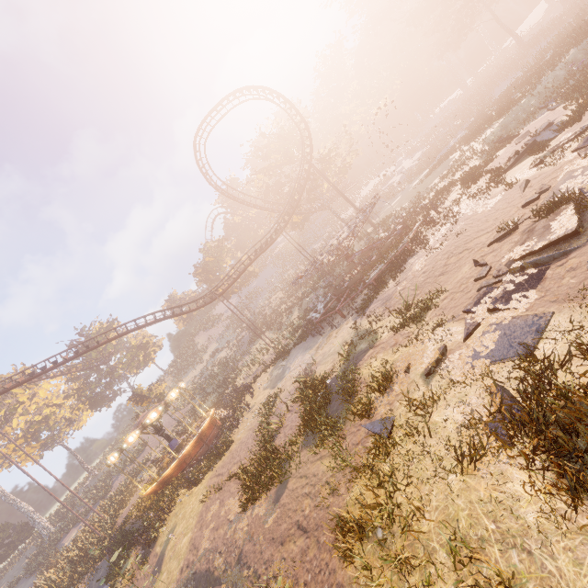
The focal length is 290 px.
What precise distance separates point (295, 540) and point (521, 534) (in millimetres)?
5800

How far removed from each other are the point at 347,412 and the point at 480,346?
4573 millimetres

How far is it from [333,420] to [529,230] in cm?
944

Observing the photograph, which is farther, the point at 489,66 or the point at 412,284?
the point at 489,66

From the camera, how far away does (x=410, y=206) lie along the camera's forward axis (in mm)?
30031

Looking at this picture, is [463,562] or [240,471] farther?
[240,471]

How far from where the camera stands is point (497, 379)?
6594 millimetres

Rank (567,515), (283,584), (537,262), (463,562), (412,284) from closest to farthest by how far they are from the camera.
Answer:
(567,515) → (463,562) → (283,584) → (537,262) → (412,284)

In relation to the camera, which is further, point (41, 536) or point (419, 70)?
point (419, 70)

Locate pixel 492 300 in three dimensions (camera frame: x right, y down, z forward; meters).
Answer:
(5.80, 0.20, 8.58)

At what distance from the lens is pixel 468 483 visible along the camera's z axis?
4.71 meters

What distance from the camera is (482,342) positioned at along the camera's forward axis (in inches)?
308

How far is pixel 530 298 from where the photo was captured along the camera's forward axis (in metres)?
7.69

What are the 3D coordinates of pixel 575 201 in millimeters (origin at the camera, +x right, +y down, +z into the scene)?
(8972, -2942, 9367)

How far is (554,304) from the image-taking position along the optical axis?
6941 millimetres

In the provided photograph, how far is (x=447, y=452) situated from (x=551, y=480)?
183 cm

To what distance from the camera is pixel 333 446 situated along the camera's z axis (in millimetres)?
9312

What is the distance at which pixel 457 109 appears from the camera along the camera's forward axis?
175 feet

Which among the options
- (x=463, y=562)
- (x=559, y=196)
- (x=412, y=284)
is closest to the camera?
(x=463, y=562)

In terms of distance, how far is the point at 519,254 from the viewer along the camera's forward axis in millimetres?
9305

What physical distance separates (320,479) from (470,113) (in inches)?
2205

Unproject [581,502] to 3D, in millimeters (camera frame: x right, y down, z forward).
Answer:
(3611, 2617, 3697)

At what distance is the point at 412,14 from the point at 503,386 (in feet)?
235
